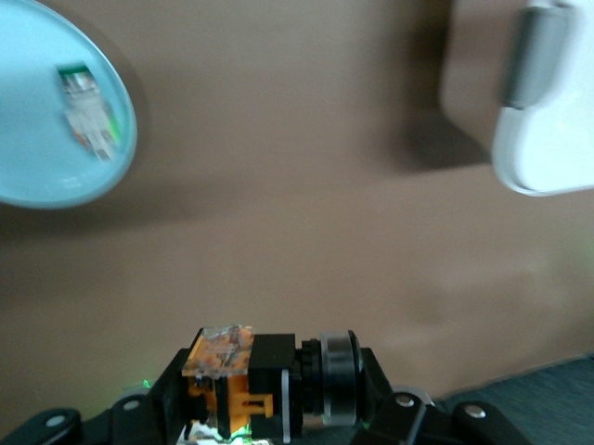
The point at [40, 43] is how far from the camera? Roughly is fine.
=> 30 centimetres
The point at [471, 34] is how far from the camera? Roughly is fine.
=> 32 centimetres
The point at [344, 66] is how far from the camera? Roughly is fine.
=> 37 centimetres
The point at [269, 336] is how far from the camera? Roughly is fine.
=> 15 centimetres
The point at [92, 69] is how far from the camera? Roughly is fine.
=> 31 centimetres
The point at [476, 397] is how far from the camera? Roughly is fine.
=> 81 centimetres
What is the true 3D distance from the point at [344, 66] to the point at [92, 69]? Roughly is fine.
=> 24 centimetres
